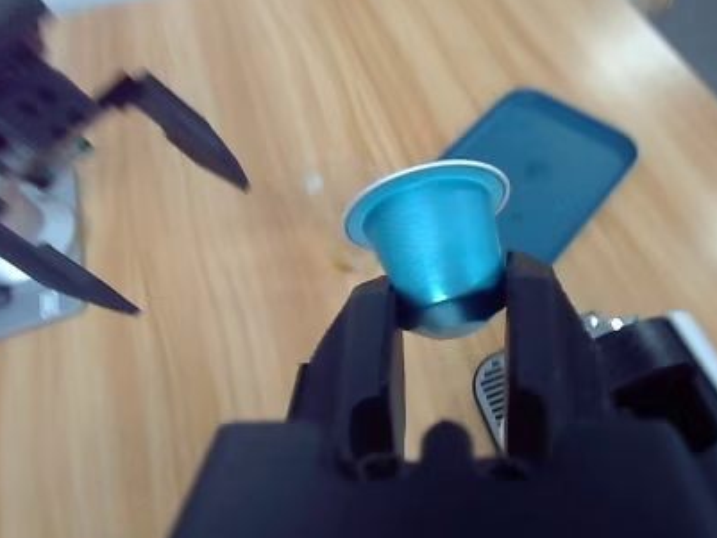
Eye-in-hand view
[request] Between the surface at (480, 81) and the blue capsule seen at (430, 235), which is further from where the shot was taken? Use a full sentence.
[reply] When the blue capsule seen at (430, 235) and the surface at (480, 81) are compared by camera distance, the farther is the surface at (480, 81).
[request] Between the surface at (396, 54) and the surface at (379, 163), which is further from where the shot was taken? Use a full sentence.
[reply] When the surface at (379, 163) and the surface at (396, 54) are compared by camera distance, the farther is the surface at (396, 54).
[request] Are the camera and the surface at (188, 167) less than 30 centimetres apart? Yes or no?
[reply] No.
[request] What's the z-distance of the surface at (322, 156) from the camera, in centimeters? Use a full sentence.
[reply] The camera sees the surface at (322, 156) at a depth of 60.3 centimetres.
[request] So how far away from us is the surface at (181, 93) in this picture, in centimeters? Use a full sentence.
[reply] The scene depth at the surface at (181, 93) is 68.2 centimetres.
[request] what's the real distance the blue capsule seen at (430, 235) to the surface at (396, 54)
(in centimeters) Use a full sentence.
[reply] The straight-line distance between the blue capsule seen at (430, 235) and the surface at (396, 54) is 61.9 centimetres.
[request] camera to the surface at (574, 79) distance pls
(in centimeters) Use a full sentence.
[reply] The estimated depth of the surface at (574, 79) from the camera is 61.5 centimetres.
